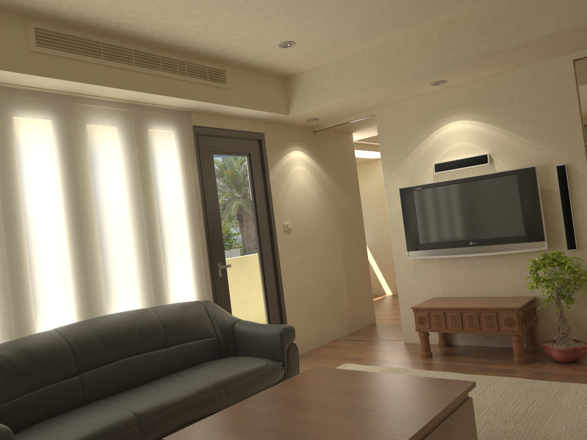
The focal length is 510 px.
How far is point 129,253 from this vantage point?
13.5 feet

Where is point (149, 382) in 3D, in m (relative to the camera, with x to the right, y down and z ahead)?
(-0.99, 1.12, 3.51)

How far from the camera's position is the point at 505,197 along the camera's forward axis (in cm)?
472

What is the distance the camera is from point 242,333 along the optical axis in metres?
4.13

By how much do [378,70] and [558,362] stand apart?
3.00 metres

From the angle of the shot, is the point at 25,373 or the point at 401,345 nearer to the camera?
the point at 25,373

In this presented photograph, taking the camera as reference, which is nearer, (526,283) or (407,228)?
(526,283)

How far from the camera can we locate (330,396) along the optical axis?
267 centimetres

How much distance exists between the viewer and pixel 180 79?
4.34 meters

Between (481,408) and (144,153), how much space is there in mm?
3264

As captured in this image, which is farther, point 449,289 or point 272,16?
point 449,289

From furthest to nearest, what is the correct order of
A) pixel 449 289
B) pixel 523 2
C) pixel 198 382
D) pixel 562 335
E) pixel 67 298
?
pixel 449 289, pixel 562 335, pixel 523 2, pixel 67 298, pixel 198 382

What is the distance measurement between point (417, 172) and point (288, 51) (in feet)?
6.11

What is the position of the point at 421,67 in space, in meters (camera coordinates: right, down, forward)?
(1.12, -1.34, 4.46)

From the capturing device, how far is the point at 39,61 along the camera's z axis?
342cm

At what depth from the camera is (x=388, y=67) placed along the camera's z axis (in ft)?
15.3

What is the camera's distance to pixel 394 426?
85.7 inches

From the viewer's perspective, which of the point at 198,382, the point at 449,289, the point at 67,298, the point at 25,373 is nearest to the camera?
the point at 25,373

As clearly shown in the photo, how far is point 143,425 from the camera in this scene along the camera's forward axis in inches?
113

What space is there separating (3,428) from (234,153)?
339cm

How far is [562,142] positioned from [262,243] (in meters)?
3.00

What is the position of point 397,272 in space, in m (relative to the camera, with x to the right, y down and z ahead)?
(1.15, 0.58, 5.60)

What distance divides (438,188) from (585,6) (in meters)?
2.01
